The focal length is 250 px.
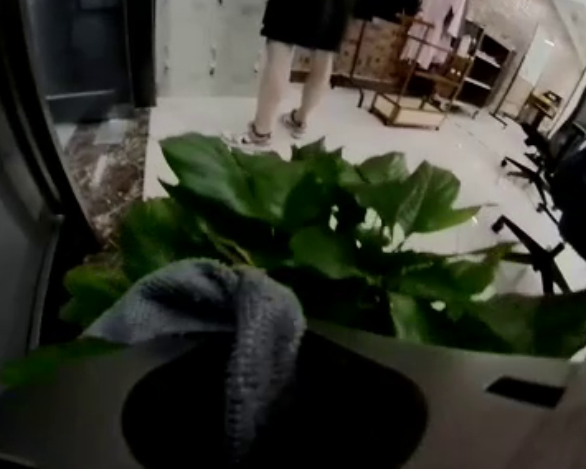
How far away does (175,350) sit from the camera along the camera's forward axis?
0.065 meters

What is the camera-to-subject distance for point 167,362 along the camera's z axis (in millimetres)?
60

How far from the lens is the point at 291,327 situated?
85 millimetres

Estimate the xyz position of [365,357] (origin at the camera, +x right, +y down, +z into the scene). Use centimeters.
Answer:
(2.1, 3.4, 6.8)

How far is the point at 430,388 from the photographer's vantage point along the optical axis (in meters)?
0.051

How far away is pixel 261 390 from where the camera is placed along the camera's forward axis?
0.249ft

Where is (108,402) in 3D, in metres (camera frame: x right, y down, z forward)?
(-0.039, 0.040, 0.042)

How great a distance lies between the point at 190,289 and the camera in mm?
86

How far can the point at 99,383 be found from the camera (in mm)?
46

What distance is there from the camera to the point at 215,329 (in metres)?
0.083

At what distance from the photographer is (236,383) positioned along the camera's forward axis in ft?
0.240

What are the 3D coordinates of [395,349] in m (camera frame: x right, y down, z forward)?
(0.030, 0.033, 0.069)
